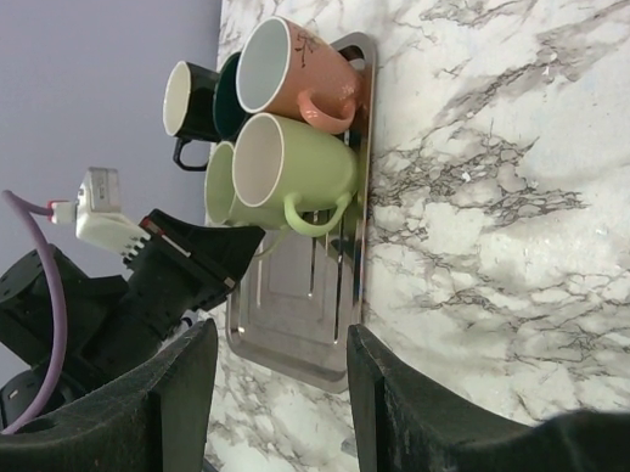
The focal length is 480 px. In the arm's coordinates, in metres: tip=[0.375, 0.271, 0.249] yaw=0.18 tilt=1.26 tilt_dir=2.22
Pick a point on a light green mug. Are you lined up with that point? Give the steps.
Light green mug: at (292, 170)
Where the gripper would land if lowered straight down: (605, 333)
Error right in the picture ≈ -0.185 m
Error up in the picture ≈ 0.137 m
Picture right, in the arm's axes = (cos(yaw), sin(yaw)) = (cos(0.18), sin(0.18)) = (0.984, 0.179)
Picture up, in the arm's axes = (-sin(yaw), cos(yaw)) = (-0.179, 0.984)
Move = error right * picture right + error up * picture up = -0.185 * (0.984, 0.179) + 0.137 * (-0.179, 0.984) = (-0.207, 0.102) m
New position = tip + move = (0.375, 0.271) + (-0.207, 0.102) = (0.168, 0.373) m
Distance to move = sqrt((-0.207)^2 + 0.102^2) = 0.231 m
Lined up (within 0.02 m)? 0.231 >= 0.02, so no
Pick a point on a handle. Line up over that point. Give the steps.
Handle: at (303, 226)
Where the gripper would land if lowered straight down: (605, 333)
Error right in the picture ≈ -0.188 m
Error up in the picture ≈ 0.092 m
Picture right, in the arm's axes = (cos(yaw), sin(yaw)) = (cos(0.18), sin(0.18)) = (0.984, 0.179)
Picture up, in the arm's axes = (-sin(yaw), cos(yaw)) = (-0.179, 0.984)
Move = error right * picture right + error up * picture up = -0.188 * (0.984, 0.179) + 0.092 * (-0.179, 0.984) = (-0.201, 0.057) m
New position = tip + move = (0.375, 0.271) + (-0.201, 0.057) = (0.174, 0.328) m
Distance to move = sqrt((-0.201)^2 + 0.057^2) = 0.209 m
Lined up before moving (within 0.02 m)? 0.209 >= 0.02, so no
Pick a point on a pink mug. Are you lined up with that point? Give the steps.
Pink mug: at (292, 74)
Where the gripper would land if lowered straight down: (605, 333)
Error right in the picture ≈ -0.170 m
Error up in the picture ≈ 0.213 m
Picture right, in the arm's axes = (cos(yaw), sin(yaw)) = (cos(0.18), sin(0.18)) = (0.984, 0.179)
Picture up, in the arm's axes = (-sin(yaw), cos(yaw)) = (-0.179, 0.984)
Move = error right * picture right + error up * picture up = -0.170 * (0.984, 0.179) + 0.213 * (-0.179, 0.984) = (-0.205, 0.179) m
New position = tip + move = (0.375, 0.271) + (-0.205, 0.179) = (0.170, 0.450) m
Distance to move = sqrt((-0.205)^2 + 0.179^2) = 0.272 m
Lined up (within 0.02 m)? 0.272 >= 0.02, so no
